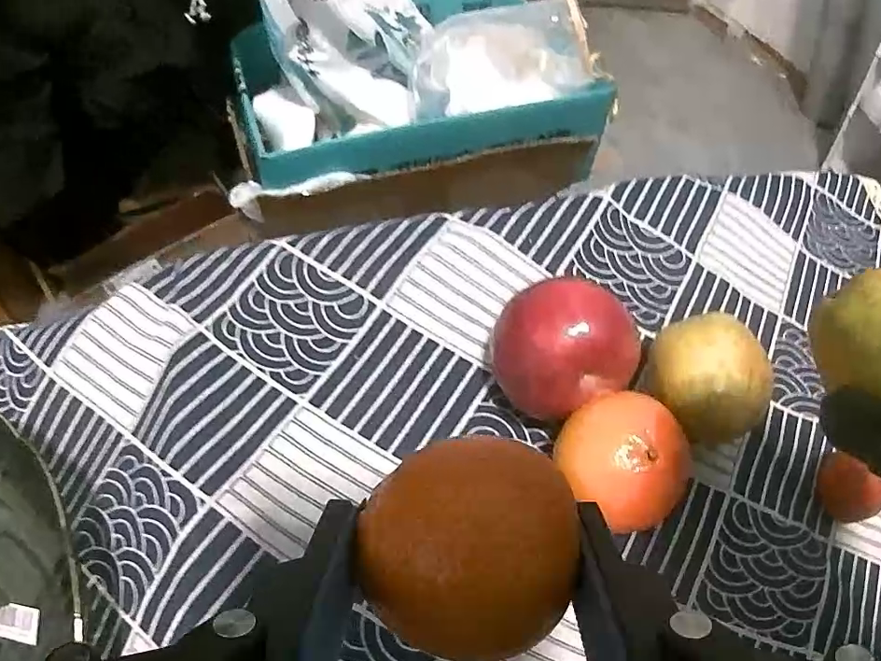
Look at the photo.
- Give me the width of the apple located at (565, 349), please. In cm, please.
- 7.1cm
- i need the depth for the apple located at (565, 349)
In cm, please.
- 25.5cm
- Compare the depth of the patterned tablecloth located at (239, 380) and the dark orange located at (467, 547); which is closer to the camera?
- the dark orange
